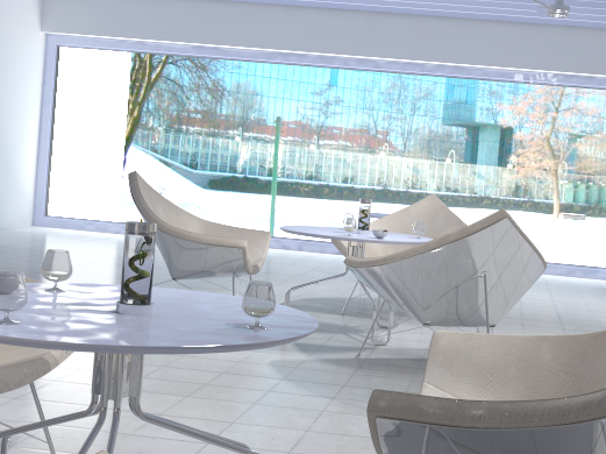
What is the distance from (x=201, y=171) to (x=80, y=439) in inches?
370

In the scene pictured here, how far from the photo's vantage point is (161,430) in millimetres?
3313

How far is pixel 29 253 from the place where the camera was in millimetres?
8365

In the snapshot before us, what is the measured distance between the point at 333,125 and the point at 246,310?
10.2 m

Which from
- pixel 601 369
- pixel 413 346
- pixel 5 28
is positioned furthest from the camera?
pixel 5 28

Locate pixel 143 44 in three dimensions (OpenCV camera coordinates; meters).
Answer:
(-1.62, -1.87, 10.82)

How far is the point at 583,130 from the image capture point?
455 inches

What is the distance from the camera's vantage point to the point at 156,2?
10.6 m

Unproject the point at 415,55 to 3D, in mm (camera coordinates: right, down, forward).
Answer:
(1115, -1698, 10134)

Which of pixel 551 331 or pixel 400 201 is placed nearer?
pixel 551 331

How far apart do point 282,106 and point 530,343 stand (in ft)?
32.3

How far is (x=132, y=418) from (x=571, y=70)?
7.45 meters

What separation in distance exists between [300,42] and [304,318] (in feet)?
27.4

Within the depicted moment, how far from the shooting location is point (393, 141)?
39.3 ft

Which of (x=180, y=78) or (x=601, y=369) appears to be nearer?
(x=601, y=369)

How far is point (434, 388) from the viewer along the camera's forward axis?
2.51 meters

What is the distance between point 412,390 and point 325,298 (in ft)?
9.07

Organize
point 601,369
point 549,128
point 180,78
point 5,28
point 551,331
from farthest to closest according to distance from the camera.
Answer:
point 180,78, point 549,128, point 5,28, point 551,331, point 601,369

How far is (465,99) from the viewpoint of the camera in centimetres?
1181

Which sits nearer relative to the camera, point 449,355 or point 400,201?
point 449,355

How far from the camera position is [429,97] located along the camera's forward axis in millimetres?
11885

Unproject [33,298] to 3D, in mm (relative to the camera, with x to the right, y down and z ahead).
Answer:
(-567, 151, 2261)

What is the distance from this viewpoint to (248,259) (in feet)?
17.5
